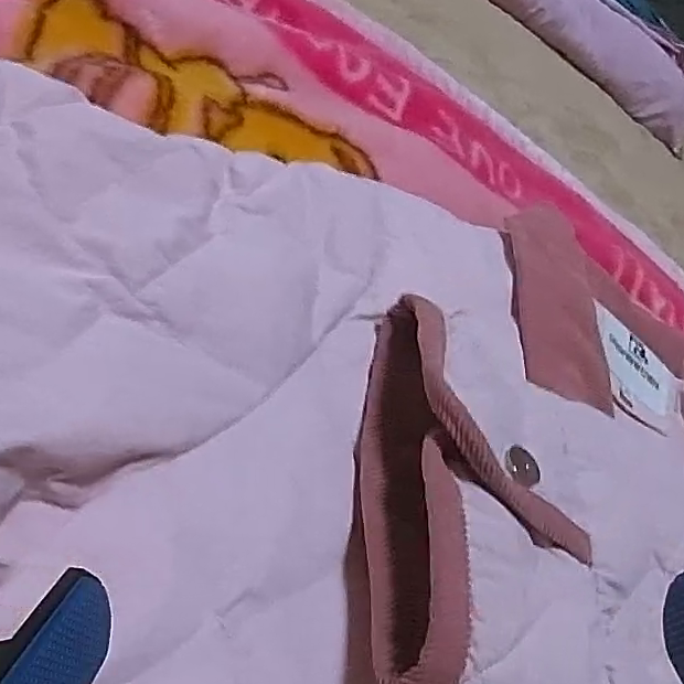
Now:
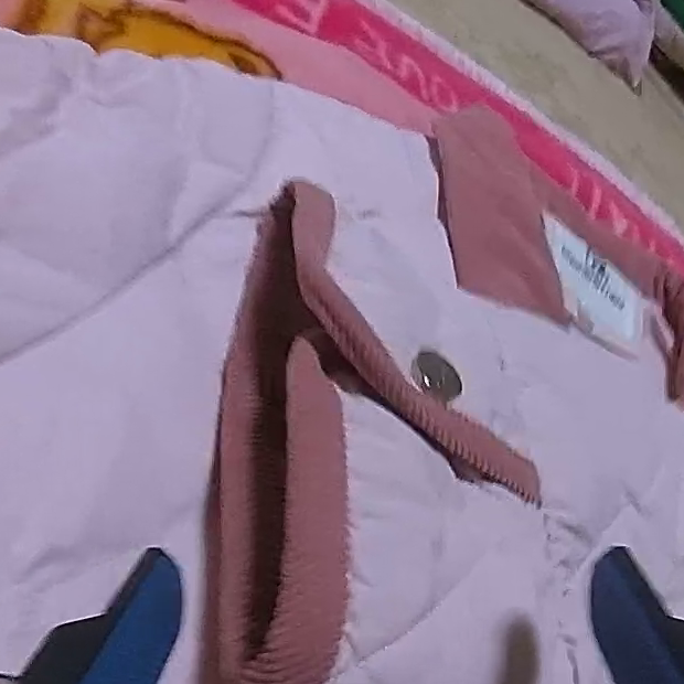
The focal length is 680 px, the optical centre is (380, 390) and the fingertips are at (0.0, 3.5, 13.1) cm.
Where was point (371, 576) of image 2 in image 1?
[484, 616]
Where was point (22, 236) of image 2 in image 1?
[203, 337]
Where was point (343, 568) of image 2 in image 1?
[467, 610]
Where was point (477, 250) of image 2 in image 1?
[543, 346]
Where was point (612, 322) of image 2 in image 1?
[649, 401]
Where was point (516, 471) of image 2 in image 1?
[575, 540]
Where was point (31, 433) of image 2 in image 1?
[224, 502]
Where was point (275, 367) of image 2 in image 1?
[401, 455]
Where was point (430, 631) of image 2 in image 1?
[519, 655]
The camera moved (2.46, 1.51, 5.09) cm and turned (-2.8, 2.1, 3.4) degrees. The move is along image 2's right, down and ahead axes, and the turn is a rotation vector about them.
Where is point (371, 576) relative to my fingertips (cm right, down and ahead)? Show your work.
Match in image 1: (484, 616)
Lens distortion: small
With the camera's turn undone = (484, 616) rotated by (2.8, -2.1, -3.4) degrees = (469, 573)
Disparity in x = 469 - 371 = 98 px
Pixels from centre = 469 - 380 = 89 px
Depth = (focal length · move right - pixels from centre · move ahead) / disparity = (680 · 2.46 - 89 · 5.09) / 98 = (1672.8 - 453.01) / 98 = 1219.79 / 98 = 12.4 cm
Right of the camera = (x - centre x) · depth / focal length = (371 - 380) · 12.4 / 680 = -0.2 cm
Down from the camera = (y - centre y) · depth / focal length = (576 - 390) · 12.4 / 680 = 3.4 cm
Offset = (right, down, depth) - fingertips = (-0.2, 3.4, 12.4) - (0.0, 3.5, 13.1) = (-0.2, -0.1, -0.7) cm
Between the fingers? yes
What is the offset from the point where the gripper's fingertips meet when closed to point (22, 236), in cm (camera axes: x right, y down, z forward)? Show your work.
Match in image 1: (203, 337)
Lens distortion: too large to triangulate
Depth by eye ≈ 14.6 cm
Right of the camera ≈ -8.7 cm
Down from the camera ≈ -3.7 cm
Offset = (right, down, depth) - fingertips = (-8.7, -3.7, 14.6) - (0.0, 3.5, 13.1) = (-8.7, -7.2, 1.5) cm
Between the fingers? no
